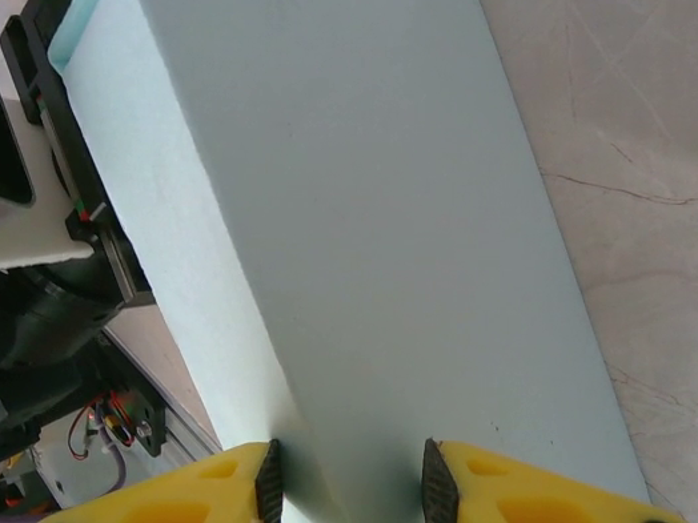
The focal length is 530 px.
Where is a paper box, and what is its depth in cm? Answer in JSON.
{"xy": [364, 217], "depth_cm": 9.9}
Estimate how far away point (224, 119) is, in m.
0.084
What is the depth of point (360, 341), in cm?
9.4
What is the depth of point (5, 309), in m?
0.181
